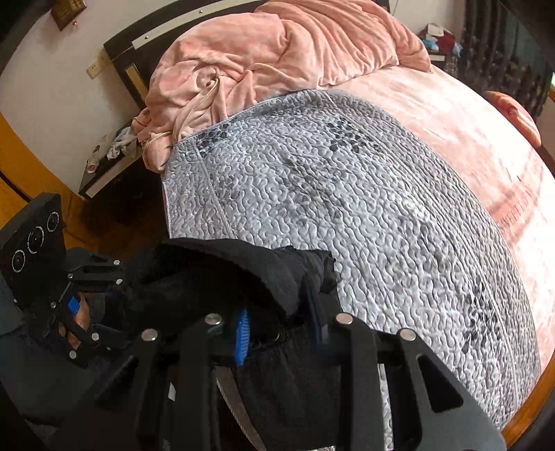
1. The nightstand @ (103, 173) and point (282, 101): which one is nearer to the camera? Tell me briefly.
Point (282, 101) is the nearer one.
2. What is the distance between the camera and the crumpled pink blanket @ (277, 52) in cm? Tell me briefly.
Somewhere near 53.7 cm.
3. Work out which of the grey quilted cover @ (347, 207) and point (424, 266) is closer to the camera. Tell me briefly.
point (424, 266)
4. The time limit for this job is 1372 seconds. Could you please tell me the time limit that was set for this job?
The time limit for this job is 1372 seconds.
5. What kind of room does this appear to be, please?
A bedroom
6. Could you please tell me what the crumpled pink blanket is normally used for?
It is normally used to keep someone warm in bed.
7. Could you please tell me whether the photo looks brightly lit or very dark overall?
The photo looks brightly lit overall.
